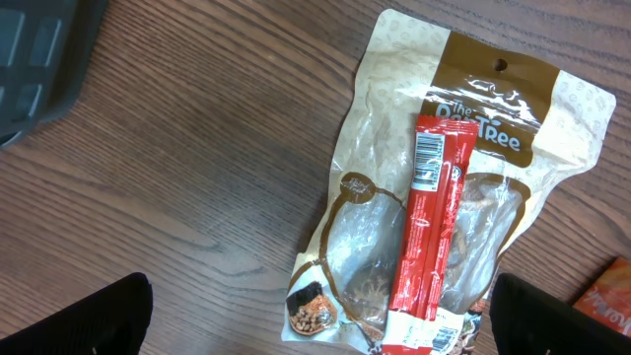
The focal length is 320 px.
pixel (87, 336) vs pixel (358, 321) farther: Pixel (358, 321).
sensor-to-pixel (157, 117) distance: 21.9cm.
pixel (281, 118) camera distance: 21.4cm.
